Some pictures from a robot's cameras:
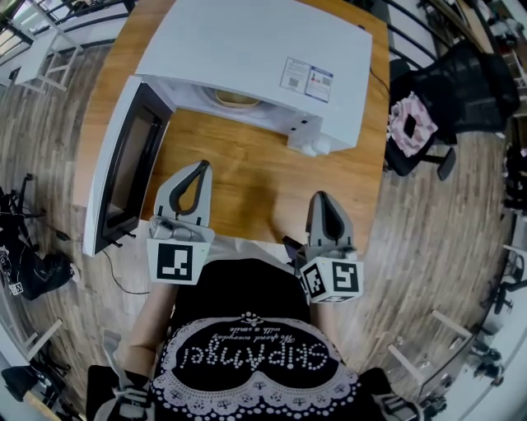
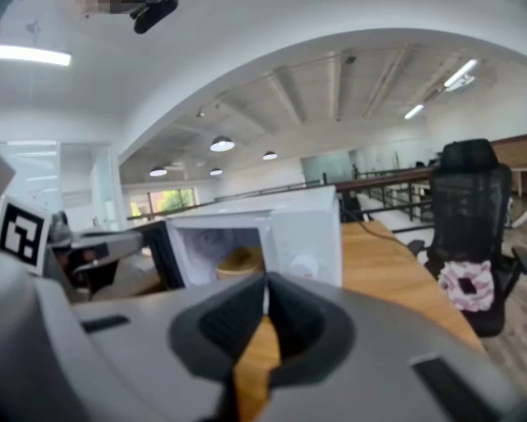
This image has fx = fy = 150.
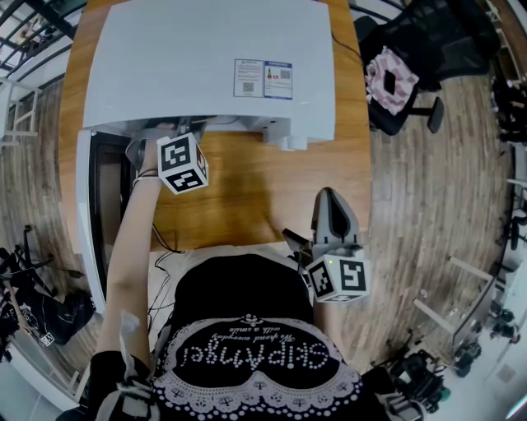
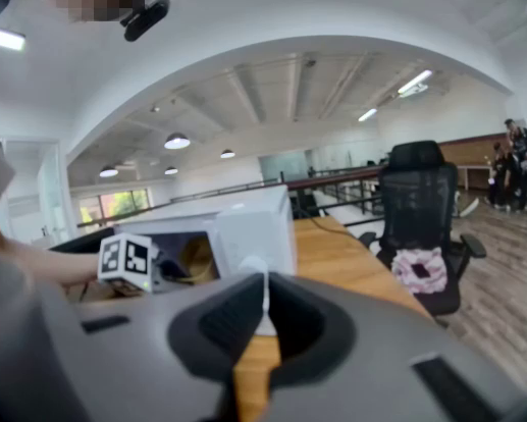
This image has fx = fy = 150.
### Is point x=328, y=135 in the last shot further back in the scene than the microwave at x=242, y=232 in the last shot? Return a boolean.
True

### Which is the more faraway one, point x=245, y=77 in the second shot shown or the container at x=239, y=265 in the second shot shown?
Point x=245, y=77 in the second shot shown is the farther one.

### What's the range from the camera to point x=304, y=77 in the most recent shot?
That's 9.3 ft.

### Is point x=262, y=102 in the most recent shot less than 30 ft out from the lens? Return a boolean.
True

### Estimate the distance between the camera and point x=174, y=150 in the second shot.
The camera is 15.4 ft from point x=174, y=150 in the second shot.

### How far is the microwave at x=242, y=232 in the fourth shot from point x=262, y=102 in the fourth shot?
Around 15.7 ft.

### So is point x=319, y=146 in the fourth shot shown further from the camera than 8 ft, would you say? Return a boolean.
True

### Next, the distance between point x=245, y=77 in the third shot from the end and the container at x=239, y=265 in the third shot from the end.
approx 5.2 ft

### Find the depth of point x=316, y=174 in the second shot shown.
16.5 ft.

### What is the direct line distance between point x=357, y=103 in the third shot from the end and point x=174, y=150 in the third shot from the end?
Roughly 20.4 ft in a straight line.

